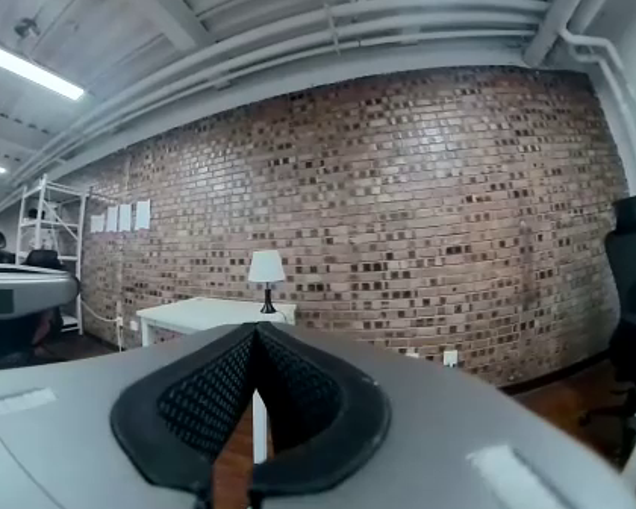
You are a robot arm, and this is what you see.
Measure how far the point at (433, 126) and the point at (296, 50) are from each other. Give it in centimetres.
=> 115.8 cm
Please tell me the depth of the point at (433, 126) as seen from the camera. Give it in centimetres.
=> 141.6 cm
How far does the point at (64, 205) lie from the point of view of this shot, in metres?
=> 2.031 m
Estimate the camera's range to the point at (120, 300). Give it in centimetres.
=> 179.6 cm
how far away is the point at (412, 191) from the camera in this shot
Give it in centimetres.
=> 144.9 cm
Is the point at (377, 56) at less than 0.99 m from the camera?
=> No
